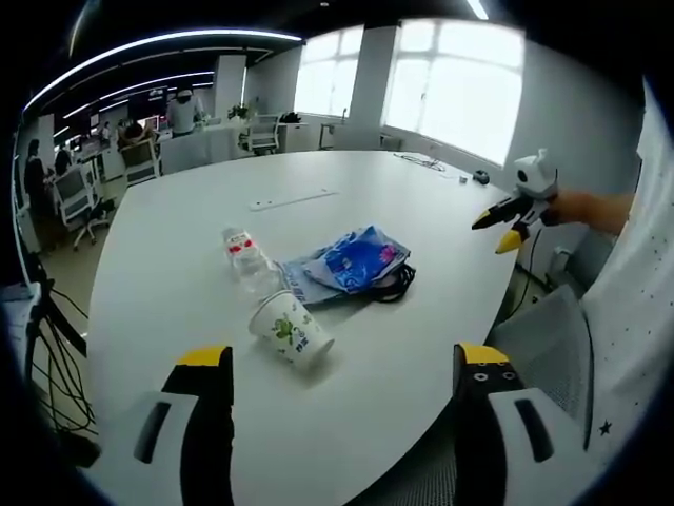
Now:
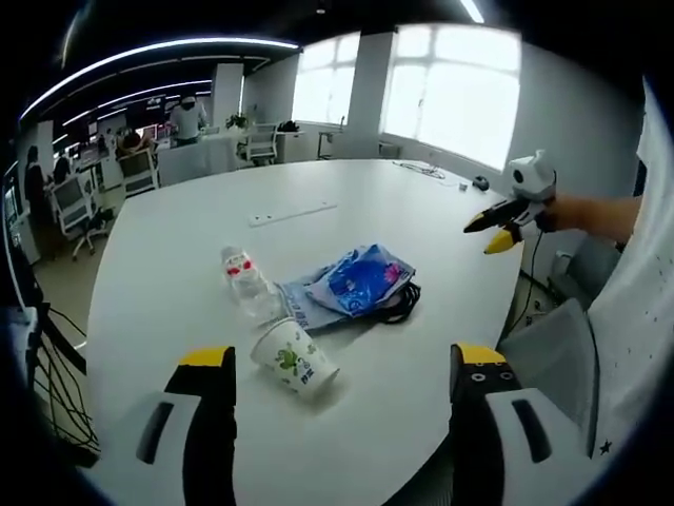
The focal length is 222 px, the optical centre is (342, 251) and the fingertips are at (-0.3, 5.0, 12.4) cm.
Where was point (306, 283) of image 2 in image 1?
[305, 261]
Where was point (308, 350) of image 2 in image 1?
[303, 320]
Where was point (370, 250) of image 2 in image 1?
[366, 231]
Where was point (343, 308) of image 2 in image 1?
[340, 284]
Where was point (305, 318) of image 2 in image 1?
[303, 294]
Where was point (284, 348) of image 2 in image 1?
[281, 318]
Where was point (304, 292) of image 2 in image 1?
[303, 270]
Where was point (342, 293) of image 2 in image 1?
[339, 271]
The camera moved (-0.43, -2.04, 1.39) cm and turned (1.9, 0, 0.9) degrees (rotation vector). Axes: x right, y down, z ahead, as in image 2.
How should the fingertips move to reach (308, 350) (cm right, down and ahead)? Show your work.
Match in image 1: (303, 320)
Lens distortion: too large to triangulate
Depth by eye ≈ 21.6 cm
Right of the camera ≈ -3.7 cm
Down from the camera ≈ 10.4 cm
From the fingertips = (right, down, depth) - fingertips = (-3.7, 10.4, 21.6) - (-0.3, 5.0, 12.4) = (-3.4, 5.4, 9.2) cm
Between the fingers? no
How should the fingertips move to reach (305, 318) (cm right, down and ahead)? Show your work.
Match in image 1: (303, 294)
Lens distortion: too large to triangulate
Depth by eye ≈ 30.2 cm
Right of the camera ≈ -5.2 cm
Down from the camera ≈ 9.6 cm
From the fingertips = (right, down, depth) - fingertips = (-5.2, 9.6, 30.2) - (-0.3, 5.0, 12.4) = (-4.9, 4.6, 17.8) cm
Between the fingers? no
